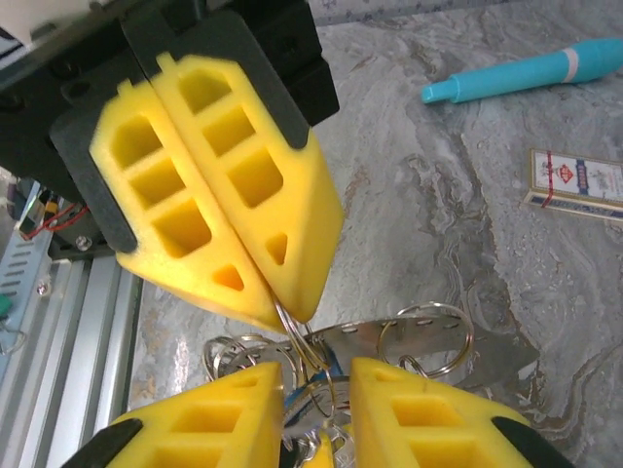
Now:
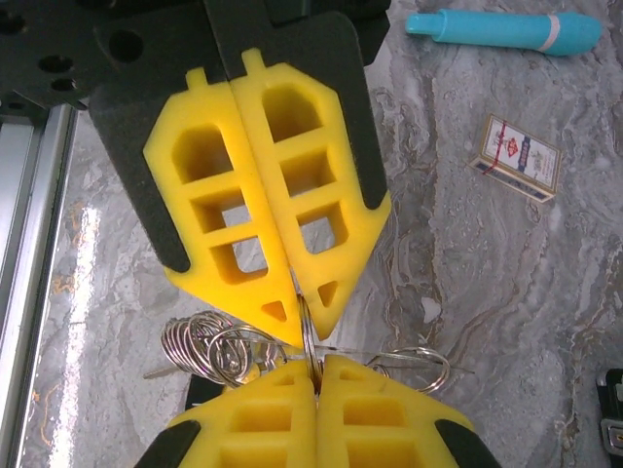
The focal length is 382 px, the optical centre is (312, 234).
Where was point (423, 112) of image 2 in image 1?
[460, 165]
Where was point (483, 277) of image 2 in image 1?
[578, 315]
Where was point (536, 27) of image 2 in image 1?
[553, 62]
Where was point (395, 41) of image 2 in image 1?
[416, 113]
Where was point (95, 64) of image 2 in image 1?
moved
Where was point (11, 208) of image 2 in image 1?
[99, 327]
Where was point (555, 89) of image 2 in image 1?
[597, 110]
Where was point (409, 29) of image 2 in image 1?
[426, 100]
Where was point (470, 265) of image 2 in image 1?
[558, 305]
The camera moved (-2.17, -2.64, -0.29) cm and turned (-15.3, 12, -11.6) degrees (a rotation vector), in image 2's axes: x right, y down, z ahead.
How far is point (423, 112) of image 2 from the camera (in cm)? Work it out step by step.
Same point in image 1: (460, 165)
Lens distortion: small
With the camera's turn undone = (460, 165) rotated by (15.3, -12, 11.6) degrees = (403, 85)
Shift in y = 85 - 112 = -27 px
Pixels from centre = 85 - 234 = -149 px
Depth = (focal length * move down - pixels from centre * move ahead) / shift = (382 * (-2.64) - (-149) * (-0.29)) / (-27) = (-1008.48 - 43.21) / (-27) = -1051.69 / (-27) = 39.0 cm
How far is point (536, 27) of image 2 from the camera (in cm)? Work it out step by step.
Same point in image 1: (553, 62)
Lens distortion: small
With the camera's turn undone = (553, 62) rotated by (15.3, -12, 11.6) degrees = (518, 1)
Shift in y = 1 - 27 = -26 px
Pixels from centre = 1 - 234 = -233 px
Depth = (focal length * move down - pixels from centre * move ahead) / shift = (382 * (-2.64) - (-233) * (-0.29)) / (-26) = (-1008.48 - 67.57) / (-26) = -1076.05 / (-26) = 41.4 cm
